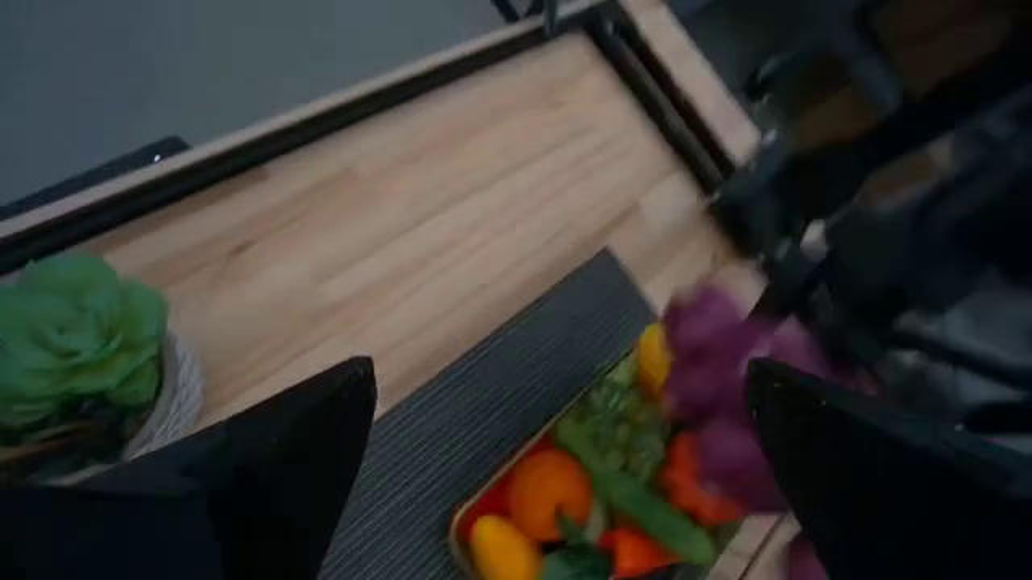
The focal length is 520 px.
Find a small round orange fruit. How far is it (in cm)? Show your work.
Pixel: (550, 484)
Edge pixels: (550, 450), (550, 540)
Apparent span = 540 − 450 = 90 px
Actual span ≈ 7.3 cm
Distance = focal length × actual span ÷ apparent span = 520 × 7.3 ÷ 90 = 42.2 cm
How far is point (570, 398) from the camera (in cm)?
57.6
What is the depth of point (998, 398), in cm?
63.1
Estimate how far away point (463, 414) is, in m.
0.524
